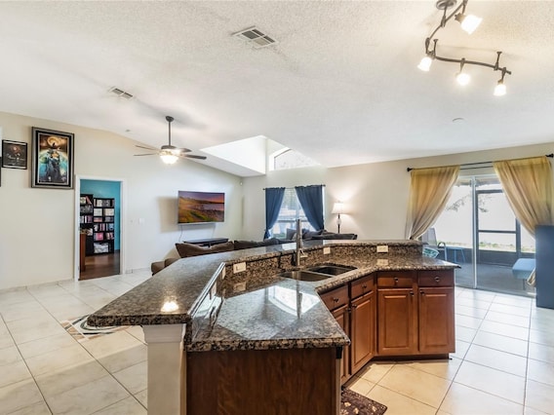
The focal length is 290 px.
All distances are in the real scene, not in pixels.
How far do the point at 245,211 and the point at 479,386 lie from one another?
717cm

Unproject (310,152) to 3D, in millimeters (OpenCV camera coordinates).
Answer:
(700, -1145, 5939)

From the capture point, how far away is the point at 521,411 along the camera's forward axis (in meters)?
2.00

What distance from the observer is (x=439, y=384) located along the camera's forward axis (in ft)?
7.59

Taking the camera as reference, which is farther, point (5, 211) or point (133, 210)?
point (133, 210)

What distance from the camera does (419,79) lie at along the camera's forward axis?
118 inches

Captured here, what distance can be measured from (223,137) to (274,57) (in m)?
2.89

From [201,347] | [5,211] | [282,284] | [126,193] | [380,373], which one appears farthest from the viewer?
[126,193]

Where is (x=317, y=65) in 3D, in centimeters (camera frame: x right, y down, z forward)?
(42, -146, 294)

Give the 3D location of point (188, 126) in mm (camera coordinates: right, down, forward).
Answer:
(-1576, -1461, 5162)

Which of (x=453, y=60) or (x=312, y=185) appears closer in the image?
(x=453, y=60)

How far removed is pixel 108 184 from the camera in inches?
389

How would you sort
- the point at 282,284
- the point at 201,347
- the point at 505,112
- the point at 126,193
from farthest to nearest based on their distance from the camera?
the point at 126,193
the point at 505,112
the point at 282,284
the point at 201,347

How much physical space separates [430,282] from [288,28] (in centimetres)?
257

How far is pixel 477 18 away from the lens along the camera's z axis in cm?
160

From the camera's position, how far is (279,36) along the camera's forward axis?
251 centimetres

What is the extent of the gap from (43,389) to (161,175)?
5250mm

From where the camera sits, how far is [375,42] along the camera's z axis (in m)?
2.48

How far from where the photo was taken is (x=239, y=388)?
1.23 metres

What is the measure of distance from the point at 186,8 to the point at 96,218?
915 centimetres

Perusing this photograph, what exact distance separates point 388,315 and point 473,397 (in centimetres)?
80

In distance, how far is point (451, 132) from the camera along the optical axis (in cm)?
429

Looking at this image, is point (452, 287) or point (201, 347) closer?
point (201, 347)
